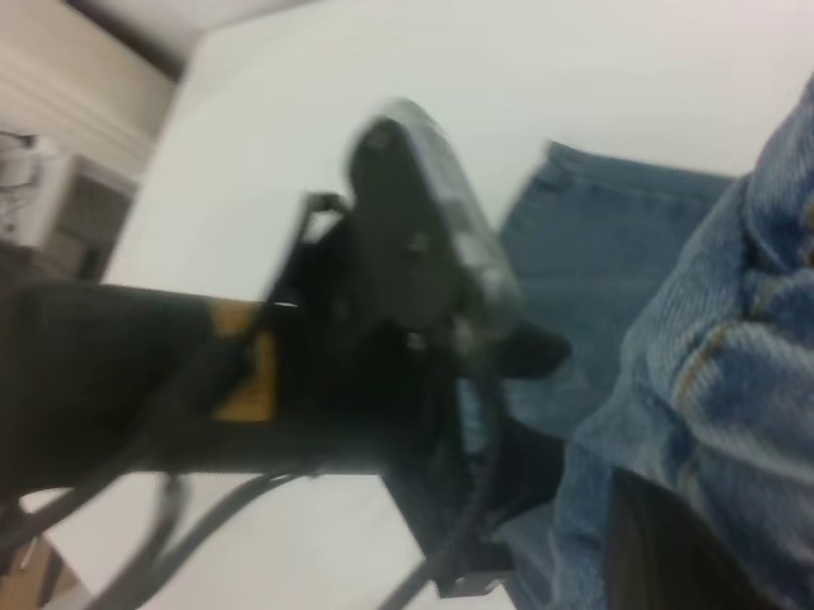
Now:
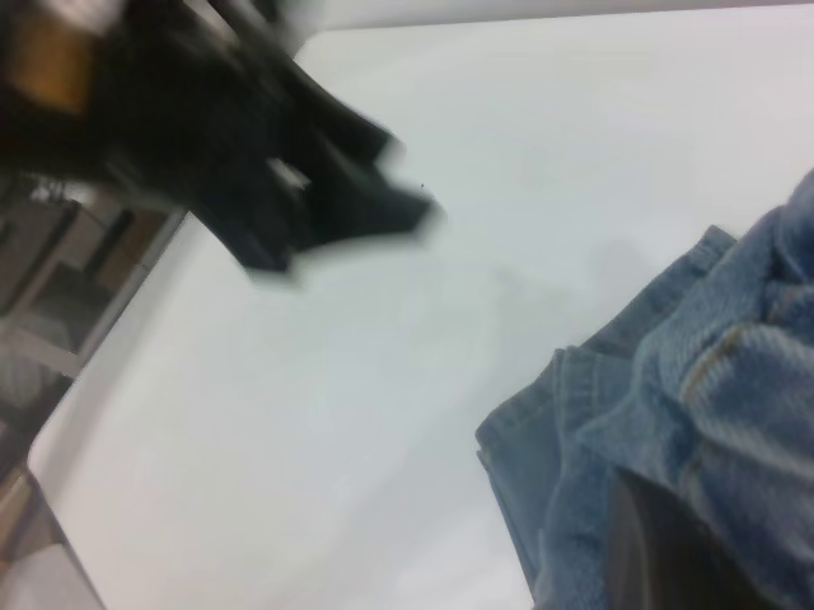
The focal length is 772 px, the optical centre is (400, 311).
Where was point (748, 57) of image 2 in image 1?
out of view
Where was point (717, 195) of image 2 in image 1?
[578, 121]
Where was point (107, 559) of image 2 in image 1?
[100, 575]
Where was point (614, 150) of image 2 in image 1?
[489, 98]
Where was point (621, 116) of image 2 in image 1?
[491, 65]
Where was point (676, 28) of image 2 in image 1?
out of view
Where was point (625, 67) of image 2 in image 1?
[489, 18]
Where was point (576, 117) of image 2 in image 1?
[453, 74]
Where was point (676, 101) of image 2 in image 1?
[535, 41]
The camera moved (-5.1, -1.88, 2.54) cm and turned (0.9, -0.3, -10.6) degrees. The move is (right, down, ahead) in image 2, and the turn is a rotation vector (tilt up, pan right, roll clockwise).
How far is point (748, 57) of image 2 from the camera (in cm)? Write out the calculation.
Same point in image 1: out of view, so can't triangulate
Depth by eye: about 47.1 cm
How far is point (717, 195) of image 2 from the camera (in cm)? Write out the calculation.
Same point in image 1: (578, 121)
Lens distortion: small
With the camera's turn undone = (578, 121) rotated by (-0.9, 0.3, 10.6) degrees = (612, 170)
Disparity in x = 612 - 717 = -105 px
Pixels from centre = 612 - 400 = 212 px
Depth = (focal length * move right - pixels from centre * move ahead) / disparity = (772 * (-5.1) - 212 * 2.54) / (-105) = (-3937.2 - 538.48) / (-105) = -4475.68 / (-105) = 42.6 cm
